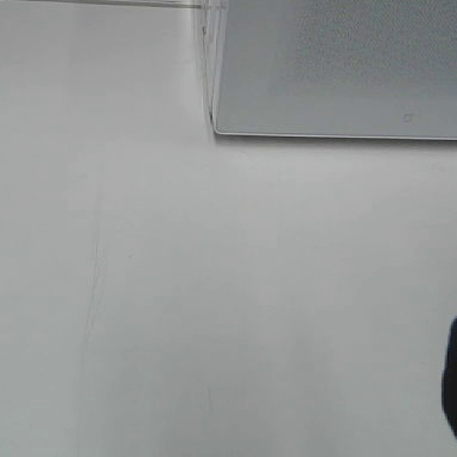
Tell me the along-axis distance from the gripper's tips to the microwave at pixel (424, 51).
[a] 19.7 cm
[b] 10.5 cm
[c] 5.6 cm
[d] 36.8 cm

d

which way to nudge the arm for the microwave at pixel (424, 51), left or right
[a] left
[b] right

b

